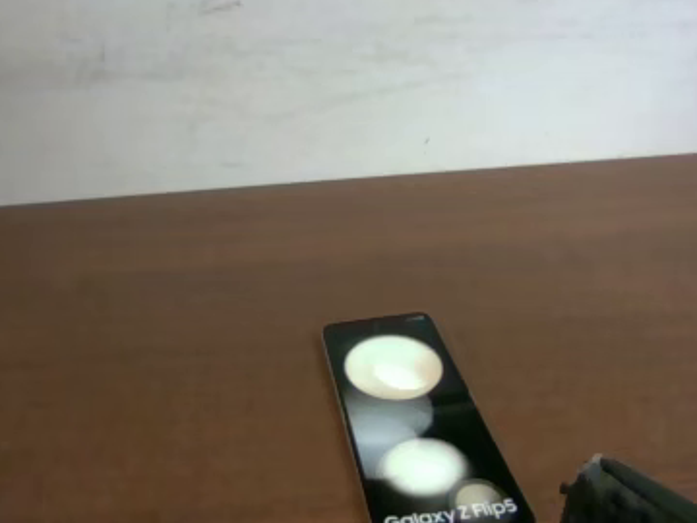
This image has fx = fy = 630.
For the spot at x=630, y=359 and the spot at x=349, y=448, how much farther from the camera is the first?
Roughly 5.7 cm.

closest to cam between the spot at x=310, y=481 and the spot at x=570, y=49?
The spot at x=310, y=481.

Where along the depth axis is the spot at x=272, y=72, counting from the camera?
About 56.6 cm from the camera.

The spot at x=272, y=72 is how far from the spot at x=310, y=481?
It comes to 38.4 cm.

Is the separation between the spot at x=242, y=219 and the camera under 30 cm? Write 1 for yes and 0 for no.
0

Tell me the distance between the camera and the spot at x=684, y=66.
60.5 cm.

